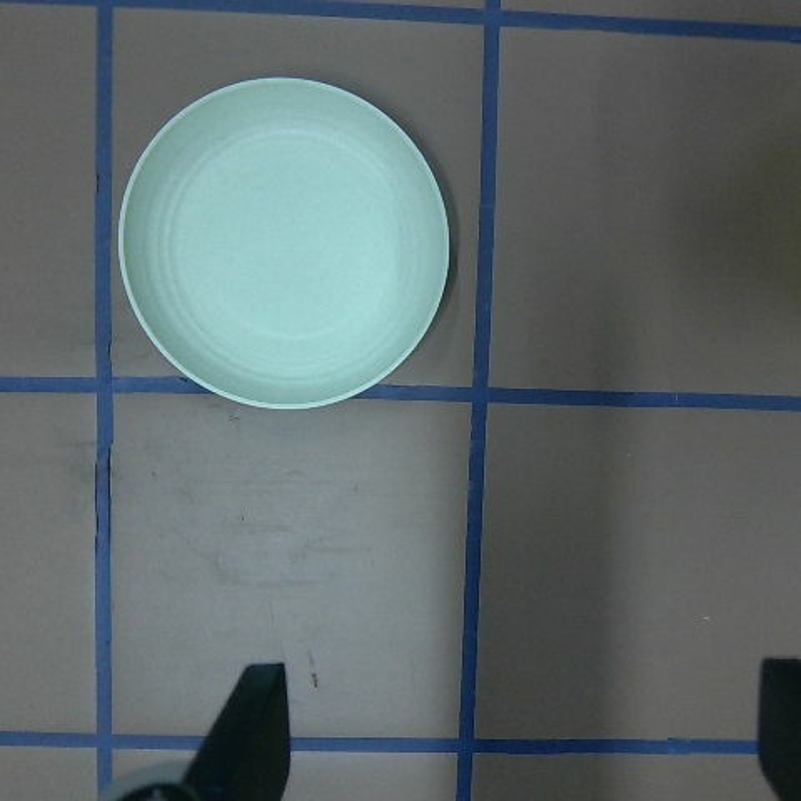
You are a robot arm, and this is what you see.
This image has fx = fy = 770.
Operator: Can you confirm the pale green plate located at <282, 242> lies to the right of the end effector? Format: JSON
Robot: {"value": false}
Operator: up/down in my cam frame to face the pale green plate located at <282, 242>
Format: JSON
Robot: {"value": "up"}
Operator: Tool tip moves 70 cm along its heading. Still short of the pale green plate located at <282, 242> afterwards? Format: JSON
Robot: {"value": false}
